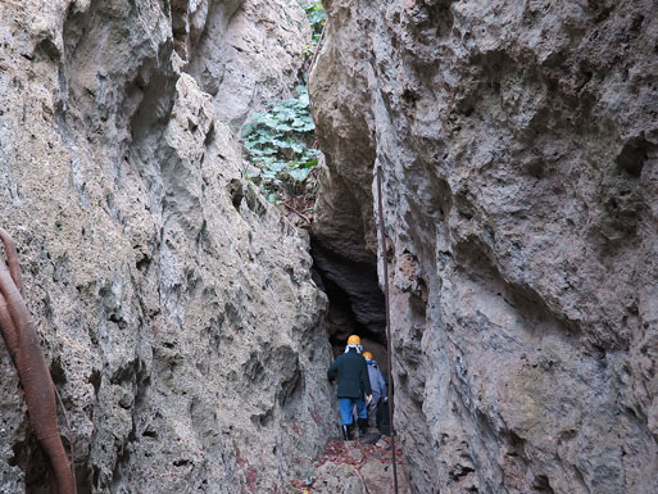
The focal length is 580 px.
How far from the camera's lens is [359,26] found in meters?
5.57

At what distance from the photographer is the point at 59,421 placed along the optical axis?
101 inches

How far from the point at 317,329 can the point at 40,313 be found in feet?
19.8

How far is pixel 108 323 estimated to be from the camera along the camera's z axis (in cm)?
357

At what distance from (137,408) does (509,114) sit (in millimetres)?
2909

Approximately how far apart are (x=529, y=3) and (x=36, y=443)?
3.06 m

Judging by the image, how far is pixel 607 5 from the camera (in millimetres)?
2422

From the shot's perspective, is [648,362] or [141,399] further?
[141,399]

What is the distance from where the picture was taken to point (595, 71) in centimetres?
254

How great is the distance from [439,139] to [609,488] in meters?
2.21

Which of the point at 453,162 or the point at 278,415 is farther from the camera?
the point at 278,415

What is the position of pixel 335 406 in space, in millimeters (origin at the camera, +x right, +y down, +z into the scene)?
(87, 2215, 8129)

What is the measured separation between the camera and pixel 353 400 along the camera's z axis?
7.94 metres

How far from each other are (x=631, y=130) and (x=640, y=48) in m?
0.32

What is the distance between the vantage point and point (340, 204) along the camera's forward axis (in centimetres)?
934

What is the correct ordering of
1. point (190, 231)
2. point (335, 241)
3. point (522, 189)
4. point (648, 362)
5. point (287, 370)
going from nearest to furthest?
1. point (648, 362)
2. point (522, 189)
3. point (190, 231)
4. point (287, 370)
5. point (335, 241)

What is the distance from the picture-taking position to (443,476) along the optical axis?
441cm

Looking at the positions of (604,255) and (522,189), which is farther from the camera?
(522,189)

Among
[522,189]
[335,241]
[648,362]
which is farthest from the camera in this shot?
[335,241]

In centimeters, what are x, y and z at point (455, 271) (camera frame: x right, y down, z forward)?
(90, 17, 415)

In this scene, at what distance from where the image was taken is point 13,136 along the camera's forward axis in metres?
3.22

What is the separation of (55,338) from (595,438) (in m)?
2.62

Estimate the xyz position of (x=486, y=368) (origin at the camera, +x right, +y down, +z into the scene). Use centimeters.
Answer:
(98, 76, 366)
